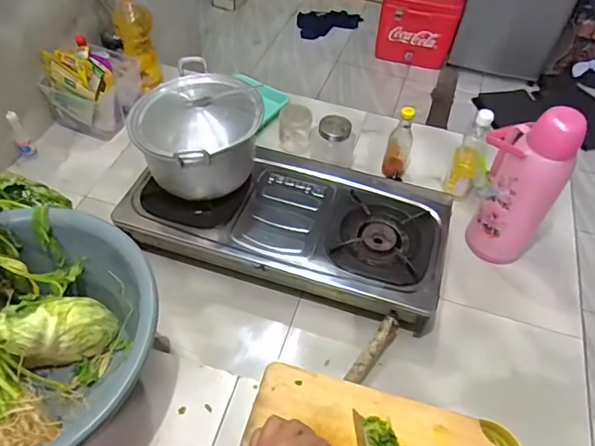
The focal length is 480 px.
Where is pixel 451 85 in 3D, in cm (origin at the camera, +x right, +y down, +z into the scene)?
(83.6, -75.0, 258.8)

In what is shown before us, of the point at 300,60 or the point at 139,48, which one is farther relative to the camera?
the point at 300,60

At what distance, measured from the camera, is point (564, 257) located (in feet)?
3.728

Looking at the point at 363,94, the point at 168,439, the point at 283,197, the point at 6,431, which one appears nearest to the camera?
the point at 6,431

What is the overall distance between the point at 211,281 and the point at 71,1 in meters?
0.898

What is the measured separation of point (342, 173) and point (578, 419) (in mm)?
685

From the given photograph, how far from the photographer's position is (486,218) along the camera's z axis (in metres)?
1.065

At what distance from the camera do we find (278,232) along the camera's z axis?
3.321ft

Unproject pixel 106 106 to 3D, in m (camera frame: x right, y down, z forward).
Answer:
(-0.529, -0.324, 1.320)

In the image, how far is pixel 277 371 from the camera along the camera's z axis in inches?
23.85

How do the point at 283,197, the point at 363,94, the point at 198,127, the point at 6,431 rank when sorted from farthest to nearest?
1. the point at 363,94
2. the point at 283,197
3. the point at 198,127
4. the point at 6,431

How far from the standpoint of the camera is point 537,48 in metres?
2.439

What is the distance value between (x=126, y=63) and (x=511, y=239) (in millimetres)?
1117

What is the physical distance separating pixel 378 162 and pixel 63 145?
35.16 inches

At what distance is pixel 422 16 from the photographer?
2505 millimetres

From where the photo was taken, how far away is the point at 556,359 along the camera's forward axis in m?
0.944

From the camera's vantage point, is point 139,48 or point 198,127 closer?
point 198,127

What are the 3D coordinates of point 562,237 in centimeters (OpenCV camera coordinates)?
(65.0, 3.6, 116.6)

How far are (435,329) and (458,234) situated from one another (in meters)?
0.259

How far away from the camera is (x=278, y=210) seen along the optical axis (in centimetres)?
104.0

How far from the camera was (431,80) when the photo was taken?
8.557 feet

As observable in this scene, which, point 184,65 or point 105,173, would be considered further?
point 105,173

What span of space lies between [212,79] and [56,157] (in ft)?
2.062
